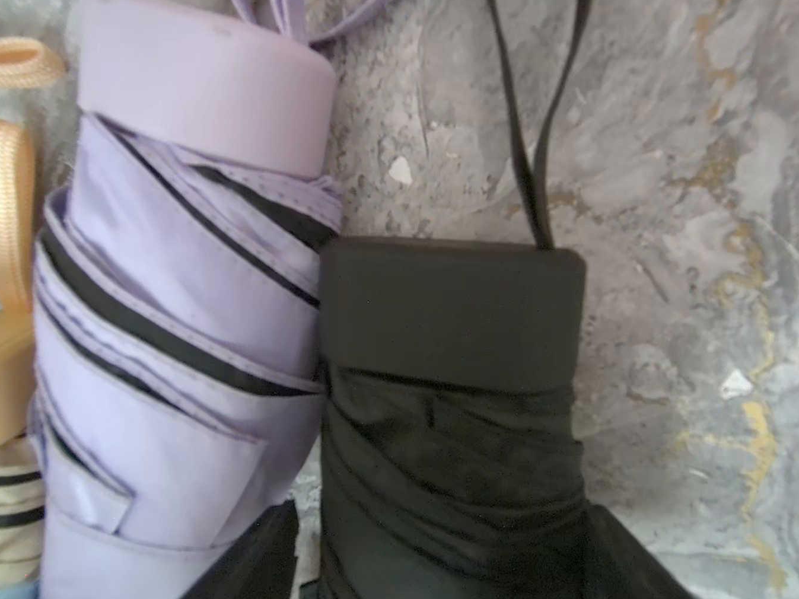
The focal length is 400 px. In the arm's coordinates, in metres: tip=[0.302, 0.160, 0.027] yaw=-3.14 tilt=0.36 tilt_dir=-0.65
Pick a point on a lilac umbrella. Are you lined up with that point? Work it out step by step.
Lilac umbrella: at (169, 293)
Spot straight below the gripper: (441, 526)
Offset right in the picture ≈ -0.055 m
Offset up in the picture ≈ 0.052 m
Picture right, in the arm's axes = (cos(yaw), sin(yaw)) = (cos(-3.14), sin(-3.14)) = (-1.000, -0.002)
Picture up, in the arm's axes = (-sin(yaw), cos(yaw)) = (0.002, -1.000)
Move = offset right × picture right + offset up × picture up = -0.055 × (-1.000, -0.002) + 0.052 × (0.002, -1.000) = (0.055, -0.052) m
Goal = tip + move = (0.302, 0.160) + (0.055, -0.052) = (0.357, 0.108) m
Length of the move = √(0.055² + (-0.052)²) = 0.076 m
Lined up (within 0.02 m)? 0.076 ≥ 0.02, so no
